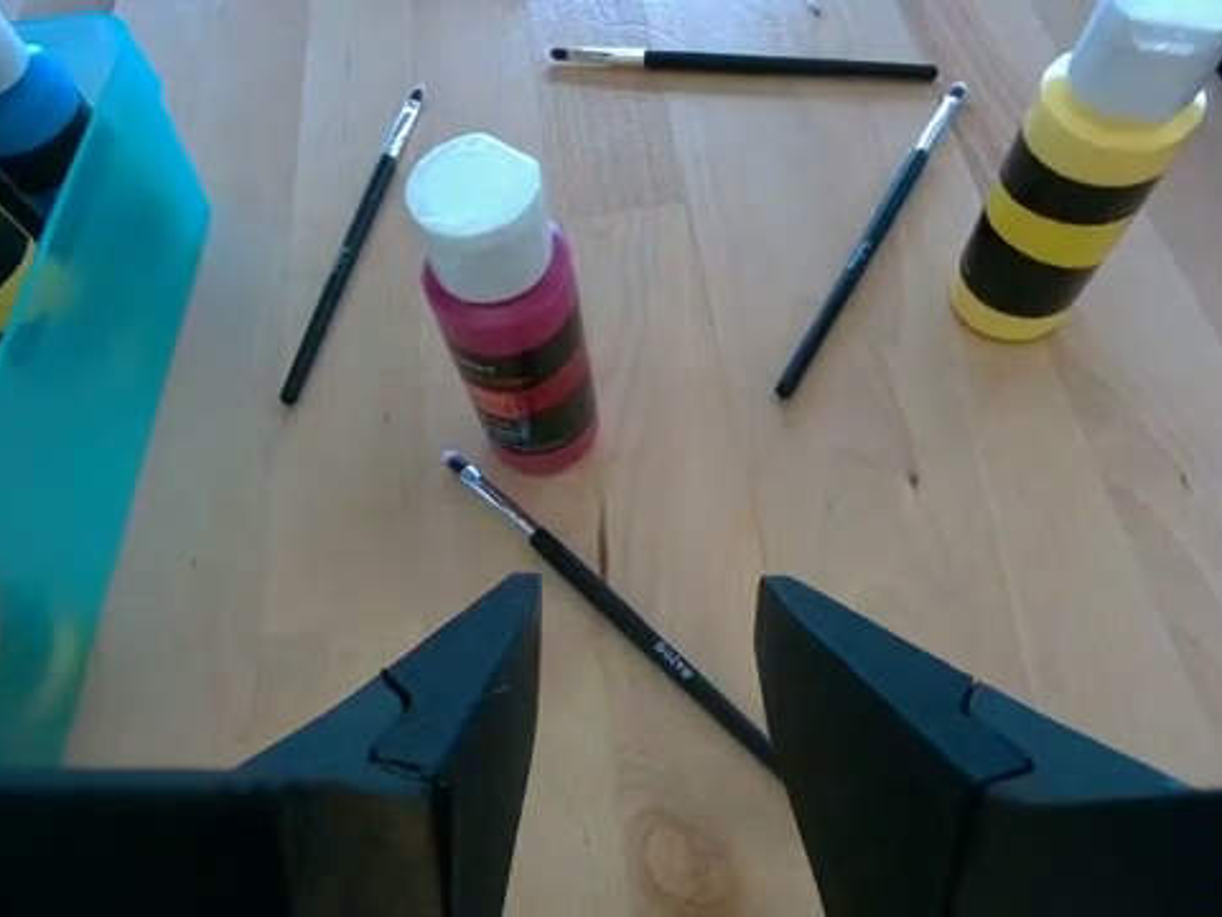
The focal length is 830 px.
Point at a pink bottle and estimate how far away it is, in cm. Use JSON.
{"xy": [497, 276], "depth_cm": 16.6}
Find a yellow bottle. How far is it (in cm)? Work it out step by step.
Position in the image: (1113, 115)
Edges: (1031, 107), (1151, 189)
Span in pixels = sqrt((1151 - 1031)^2 + (189 - 107)^2) = 145 px
Actual span: about 3.3 cm
Depth = focal length * actual span / span in pixels = 830 * 3.3 / 145 = 18.9 cm
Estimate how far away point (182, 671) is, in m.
0.23
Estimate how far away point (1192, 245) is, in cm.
25.2
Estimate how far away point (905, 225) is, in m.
0.27
